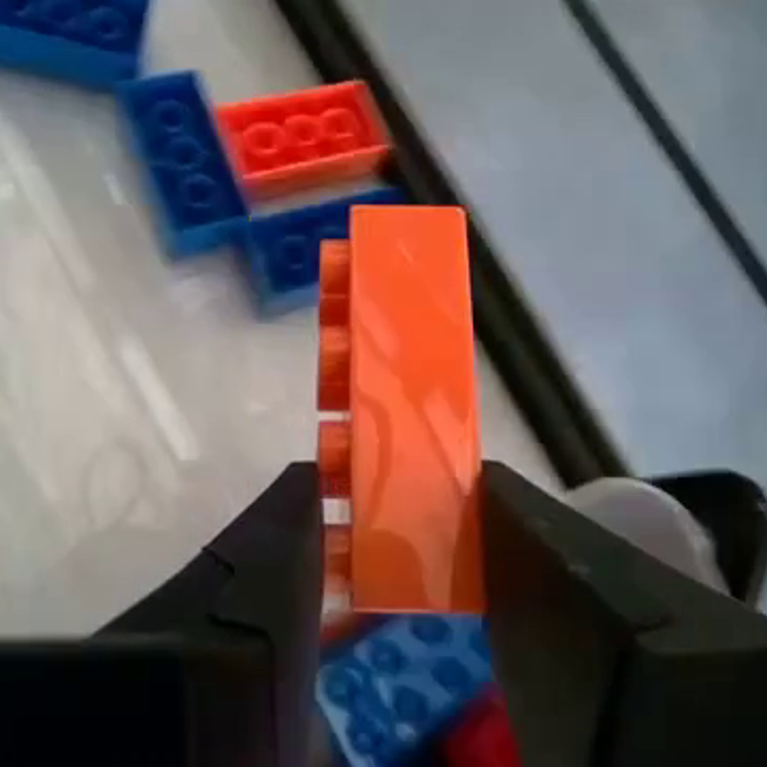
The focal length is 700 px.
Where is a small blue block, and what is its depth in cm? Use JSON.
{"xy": [165, 107], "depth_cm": 25.8}
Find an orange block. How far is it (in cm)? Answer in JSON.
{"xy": [307, 139], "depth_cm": 28.0}
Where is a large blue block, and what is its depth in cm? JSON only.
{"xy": [284, 237], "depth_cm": 26.2}
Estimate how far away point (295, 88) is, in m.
0.303
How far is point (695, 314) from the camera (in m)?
1.478
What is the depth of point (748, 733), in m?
0.043
